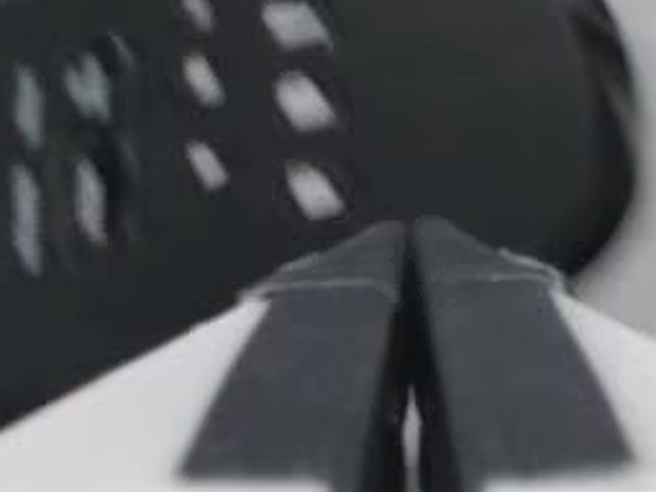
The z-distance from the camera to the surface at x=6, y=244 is 0.21 meters.
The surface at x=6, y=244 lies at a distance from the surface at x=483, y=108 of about 0.06 meters.
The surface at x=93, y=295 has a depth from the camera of 0.20 meters.
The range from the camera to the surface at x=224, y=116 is 0.21 meters.
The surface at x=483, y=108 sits 0.21 meters from the camera.
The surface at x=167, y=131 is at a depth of 0.21 meters.
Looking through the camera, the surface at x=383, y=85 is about 0.21 meters away.
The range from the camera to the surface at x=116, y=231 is 0.21 meters.
